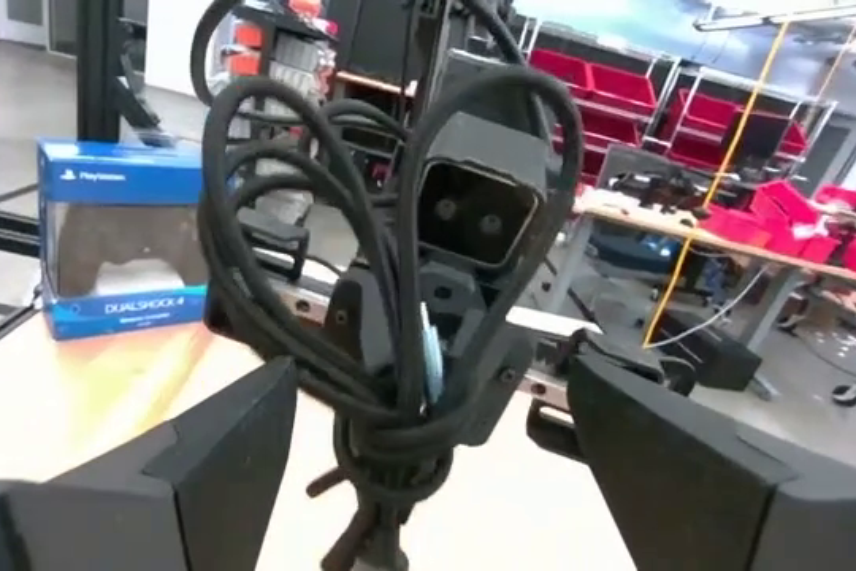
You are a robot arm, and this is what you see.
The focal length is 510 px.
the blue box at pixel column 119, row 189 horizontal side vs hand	Left
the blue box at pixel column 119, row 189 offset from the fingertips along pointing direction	0.37 m
